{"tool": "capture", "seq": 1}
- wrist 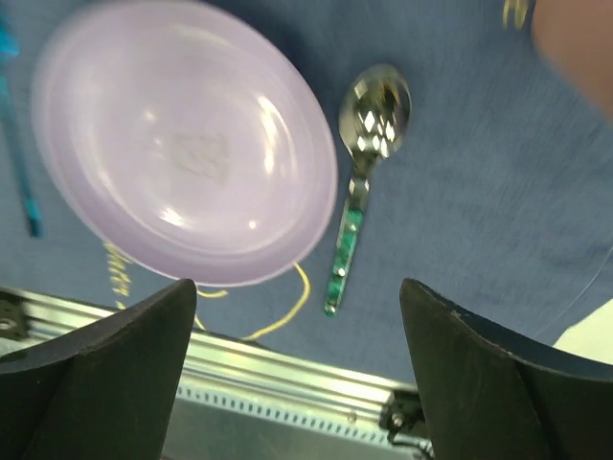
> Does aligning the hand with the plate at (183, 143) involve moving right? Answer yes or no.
No.
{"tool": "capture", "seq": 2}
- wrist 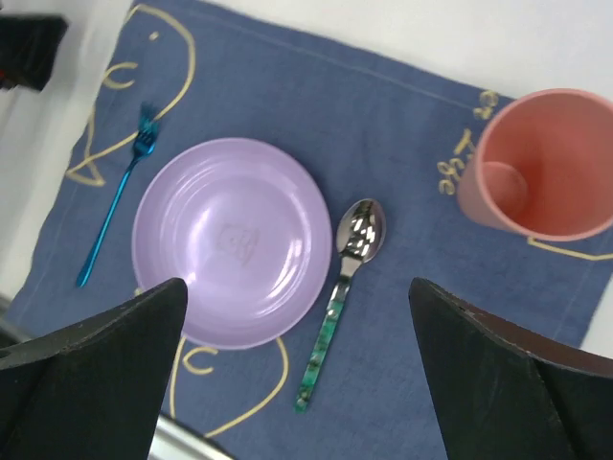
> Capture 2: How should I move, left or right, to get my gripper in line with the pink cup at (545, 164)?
Right.
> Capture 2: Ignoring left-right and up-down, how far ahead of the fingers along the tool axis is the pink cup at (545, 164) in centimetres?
14.3 cm.
